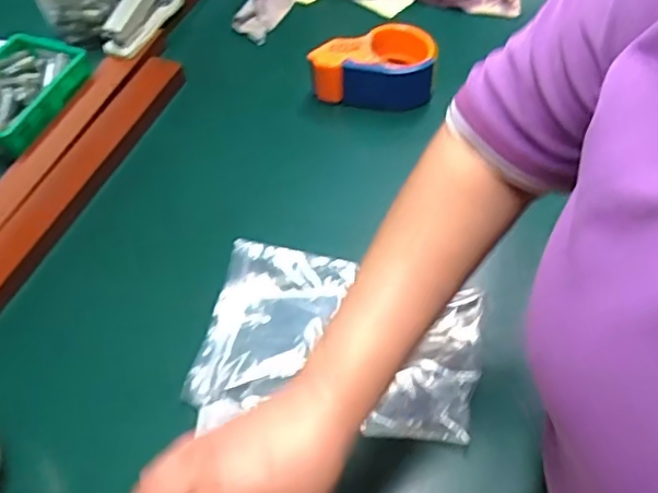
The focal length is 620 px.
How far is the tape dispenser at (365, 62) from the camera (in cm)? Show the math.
Edge pixels: (307, 56), (438, 56)
Physical size ≈ 15.3 cm
Apparent size = 438 − 307 = 131 px
Distance from the camera = focal length × physical size ÷ apparent size = 620 × 15.3 ÷ 131 = 72.4 cm
